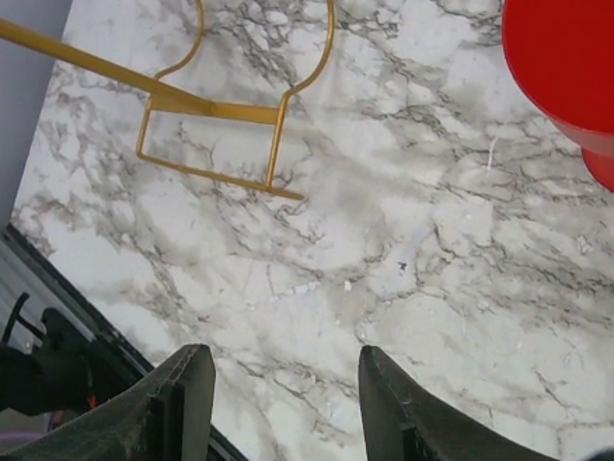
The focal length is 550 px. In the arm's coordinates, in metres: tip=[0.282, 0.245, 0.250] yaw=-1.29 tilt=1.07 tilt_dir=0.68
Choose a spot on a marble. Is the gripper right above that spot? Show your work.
Marble: at (454, 240)
Spot straight below the gripper: (516, 338)
Offset right in the image ~ -0.037 m
Offset up in the image ~ 0.065 m
Image right, in the arm's axes = (cos(yaw), sin(yaw)) = (cos(-1.29), sin(-1.29)) = (0.277, -0.961)
Image up, in the arm's axes = (-sin(yaw), cos(yaw)) = (0.961, 0.277)
Move = offset right * image right + offset up * image up = -0.037 * (0.277, -0.961) + 0.065 * (0.961, 0.277) = (0.052, 0.054) m
New position = tip + move = (0.282, 0.245) + (0.052, 0.054) = (0.334, 0.299) m
Distance to move = sqrt(0.052**2 + 0.054**2) = 0.075 m
Lined up (within 0.02 m)? 0.075 >= 0.02, so no
